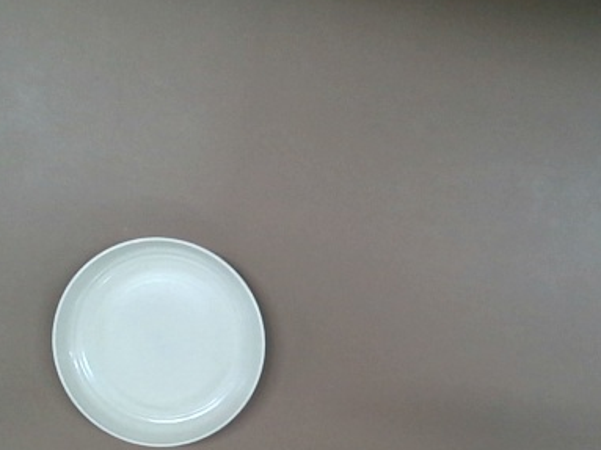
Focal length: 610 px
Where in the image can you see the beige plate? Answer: (x=159, y=341)
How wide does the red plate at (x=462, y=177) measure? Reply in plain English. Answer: I don't see any red plate in this image.
